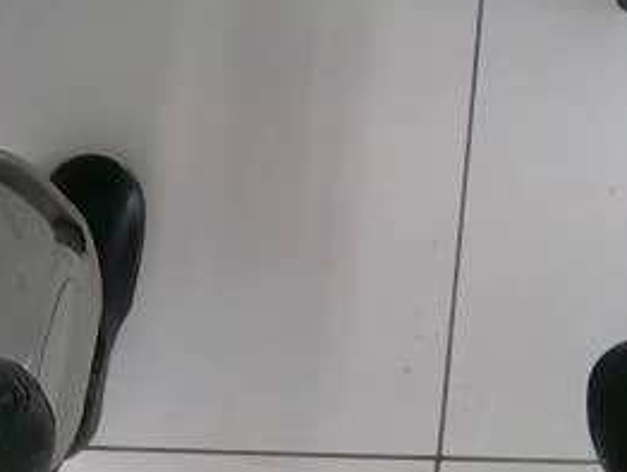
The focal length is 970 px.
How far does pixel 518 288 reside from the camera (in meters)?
0.669

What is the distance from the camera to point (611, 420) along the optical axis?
0.329 ft

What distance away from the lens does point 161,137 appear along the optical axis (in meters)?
0.610

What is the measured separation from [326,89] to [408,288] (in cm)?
14.2

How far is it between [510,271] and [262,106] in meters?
0.203

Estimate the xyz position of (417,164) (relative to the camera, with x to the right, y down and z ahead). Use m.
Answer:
(0.068, -0.047, 0.650)

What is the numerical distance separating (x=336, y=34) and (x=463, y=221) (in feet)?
0.492

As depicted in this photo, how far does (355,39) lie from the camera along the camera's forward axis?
63.5 cm

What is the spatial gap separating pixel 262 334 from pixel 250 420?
58mm

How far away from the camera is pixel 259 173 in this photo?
0.627 meters

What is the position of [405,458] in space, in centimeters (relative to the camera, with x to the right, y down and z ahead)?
(6.2, 15.3, 66.0)

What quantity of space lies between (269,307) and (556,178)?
0.214 metres

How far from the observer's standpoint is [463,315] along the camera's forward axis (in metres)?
0.662

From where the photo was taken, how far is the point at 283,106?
0.628m

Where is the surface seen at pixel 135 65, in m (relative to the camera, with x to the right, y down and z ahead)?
(-0.113, -0.106, 0.604)

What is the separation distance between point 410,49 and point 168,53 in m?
0.158

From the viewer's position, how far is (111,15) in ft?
1.965

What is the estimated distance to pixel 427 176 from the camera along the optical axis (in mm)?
652
